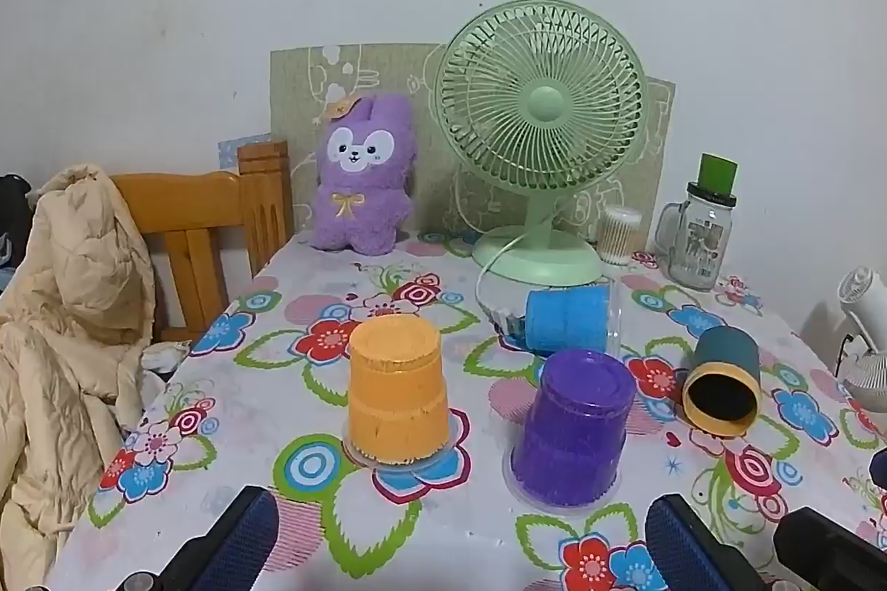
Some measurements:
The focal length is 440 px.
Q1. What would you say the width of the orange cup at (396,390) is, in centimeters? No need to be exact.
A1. Approx. 6 cm.

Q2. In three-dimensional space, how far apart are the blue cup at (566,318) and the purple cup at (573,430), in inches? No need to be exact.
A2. Approx. 6 in.

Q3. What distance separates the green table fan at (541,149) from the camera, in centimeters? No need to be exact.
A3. Approx. 40 cm.

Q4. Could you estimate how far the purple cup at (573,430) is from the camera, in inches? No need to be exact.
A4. Approx. 9 in.

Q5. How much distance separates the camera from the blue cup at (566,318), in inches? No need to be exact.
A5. Approx. 14 in.

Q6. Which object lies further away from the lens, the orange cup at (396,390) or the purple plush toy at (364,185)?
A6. The purple plush toy.

